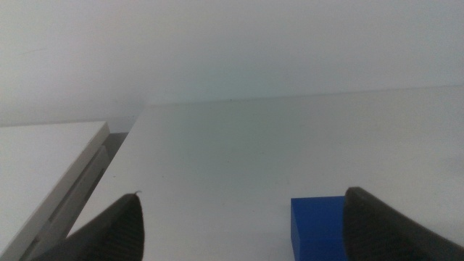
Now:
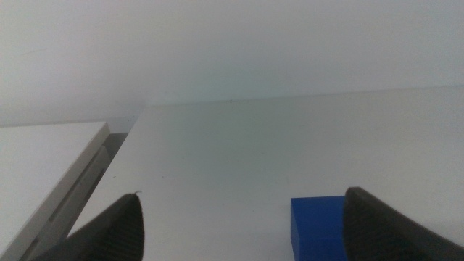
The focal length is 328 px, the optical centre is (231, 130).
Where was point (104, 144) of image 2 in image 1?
[103, 144]
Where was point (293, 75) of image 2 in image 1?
[294, 75]
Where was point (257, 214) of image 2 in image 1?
[257, 215]
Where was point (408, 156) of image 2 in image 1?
[408, 156]
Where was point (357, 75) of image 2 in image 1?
[357, 74]
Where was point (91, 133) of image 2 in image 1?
[91, 133]
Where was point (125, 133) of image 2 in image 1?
[125, 133]
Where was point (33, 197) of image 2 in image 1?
[33, 197]
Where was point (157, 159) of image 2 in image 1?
[157, 159]
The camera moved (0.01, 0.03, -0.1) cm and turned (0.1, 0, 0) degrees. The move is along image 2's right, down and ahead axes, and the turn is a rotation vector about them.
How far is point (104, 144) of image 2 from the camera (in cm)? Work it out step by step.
In image 1: (103, 144)
Lens distortion: small
With the camera's turn undone = (103, 144) rotated by (-0.1, 0, 0) degrees = (103, 145)
Shift in x = 103 - 104 = -1 px, too small to triangulate
Depth ≈ 59.2 cm
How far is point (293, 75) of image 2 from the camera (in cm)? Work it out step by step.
In image 1: (294, 75)
Lens distortion: small
With the camera's turn undone = (294, 75) rotated by (-0.1, 0, 0) degrees = (294, 76)
Shift in x = 294 - 293 = 1 px, too small to triangulate
Depth ≈ 60.6 cm
